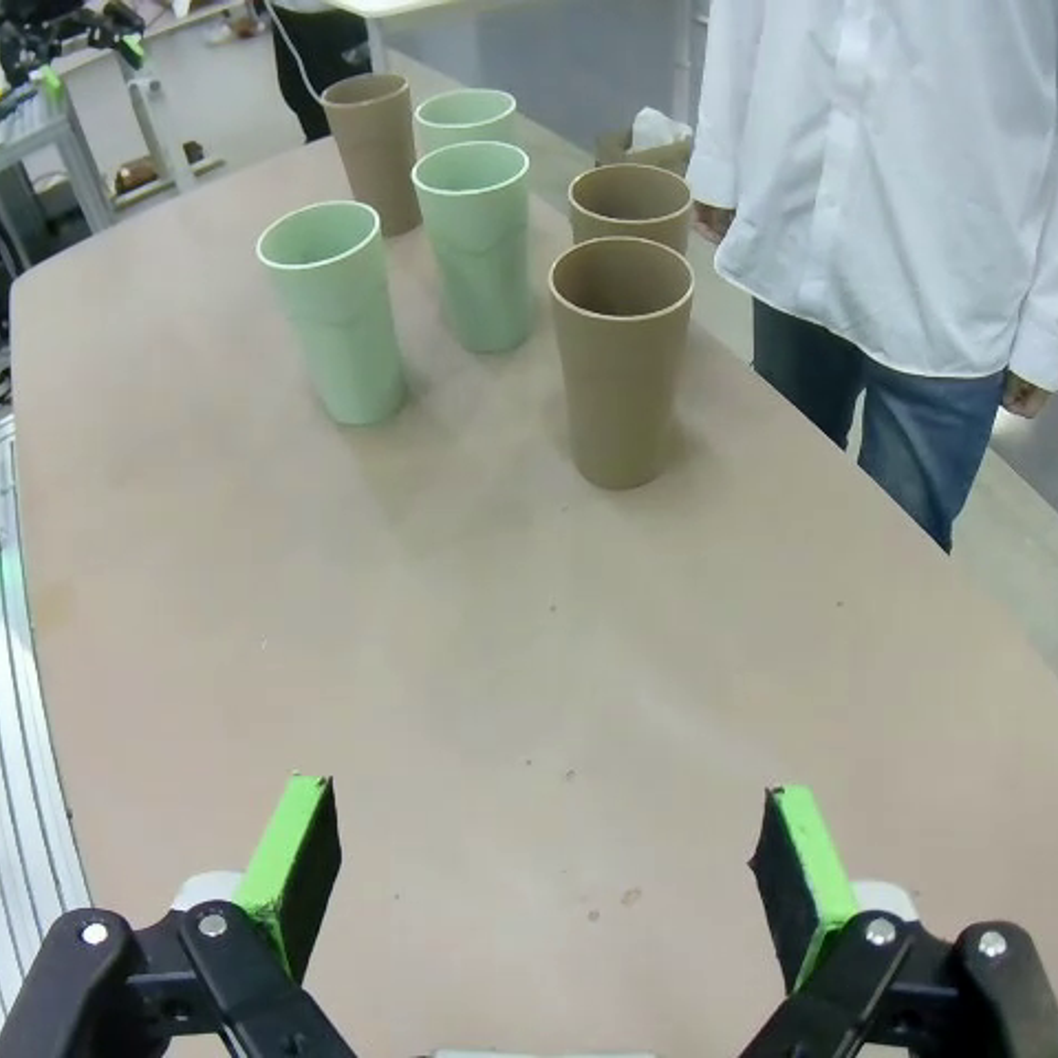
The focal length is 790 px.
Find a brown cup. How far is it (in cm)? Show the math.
Pixel: (622, 360)
Endpoints: (560, 362), (679, 362)
Apparent span = 679 - 560 = 119 px
Actual span: about 7.3 cm
Depth = focal length * actual span / apparent span = 790 * 7.3 / 119 = 48.5 cm
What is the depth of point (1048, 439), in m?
1.70
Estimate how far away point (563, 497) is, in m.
0.56
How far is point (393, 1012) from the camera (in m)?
0.37
